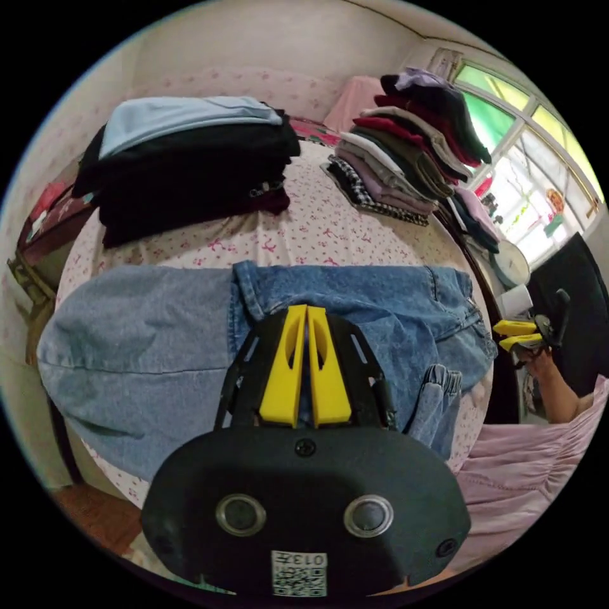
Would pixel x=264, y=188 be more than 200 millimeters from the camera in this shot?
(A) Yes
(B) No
A
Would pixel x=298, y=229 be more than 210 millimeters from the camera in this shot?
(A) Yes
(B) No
A
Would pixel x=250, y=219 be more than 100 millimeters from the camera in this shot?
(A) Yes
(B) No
A
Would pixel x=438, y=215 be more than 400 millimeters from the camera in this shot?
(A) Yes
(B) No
A
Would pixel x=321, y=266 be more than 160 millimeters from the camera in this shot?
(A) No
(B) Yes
B
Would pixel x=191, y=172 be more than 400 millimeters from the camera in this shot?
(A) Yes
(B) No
B
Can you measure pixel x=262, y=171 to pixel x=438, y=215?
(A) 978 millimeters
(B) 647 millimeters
A
